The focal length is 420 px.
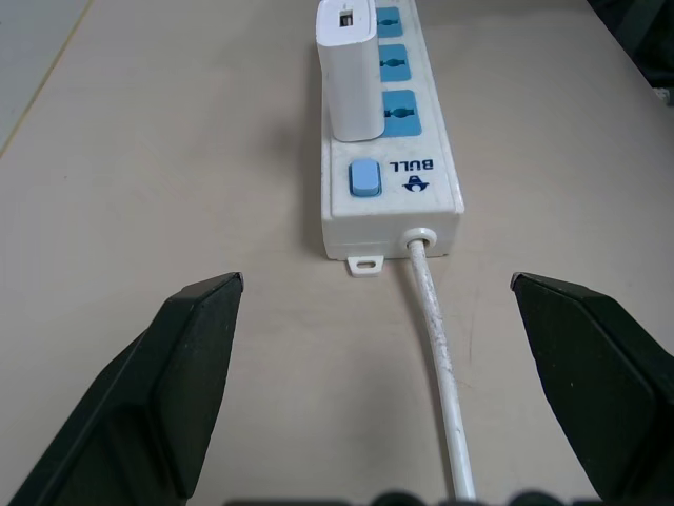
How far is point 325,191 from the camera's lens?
17.5cm

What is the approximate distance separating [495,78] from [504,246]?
0.406ft

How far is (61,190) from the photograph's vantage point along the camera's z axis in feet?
0.718

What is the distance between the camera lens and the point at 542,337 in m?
0.086

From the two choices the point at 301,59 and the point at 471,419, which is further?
the point at 301,59

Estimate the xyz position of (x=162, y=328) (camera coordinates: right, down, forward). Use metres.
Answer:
(-0.030, 0.013, 0.070)

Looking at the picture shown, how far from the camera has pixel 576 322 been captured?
0.077 m

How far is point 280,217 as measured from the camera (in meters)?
0.204

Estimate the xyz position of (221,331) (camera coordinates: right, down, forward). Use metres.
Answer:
(-0.024, 0.016, 0.086)

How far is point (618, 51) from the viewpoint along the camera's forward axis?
0.270m

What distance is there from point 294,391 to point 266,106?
0.168 meters

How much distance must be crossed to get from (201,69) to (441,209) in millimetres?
197

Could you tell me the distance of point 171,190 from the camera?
215 millimetres

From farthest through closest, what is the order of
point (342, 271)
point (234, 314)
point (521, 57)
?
point (521, 57) → point (342, 271) → point (234, 314)

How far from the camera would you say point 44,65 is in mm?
289

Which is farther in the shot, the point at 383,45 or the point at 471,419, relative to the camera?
the point at 383,45

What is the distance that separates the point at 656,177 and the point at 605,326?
7.49 inches

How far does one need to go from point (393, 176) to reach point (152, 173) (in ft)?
0.431

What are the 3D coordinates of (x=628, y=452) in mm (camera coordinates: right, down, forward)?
(45, 31, 63)

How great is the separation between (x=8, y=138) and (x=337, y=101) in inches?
8.56

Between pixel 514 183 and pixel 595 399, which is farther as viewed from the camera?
pixel 514 183

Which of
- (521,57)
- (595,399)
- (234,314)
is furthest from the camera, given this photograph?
(521,57)

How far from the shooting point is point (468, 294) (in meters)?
0.179
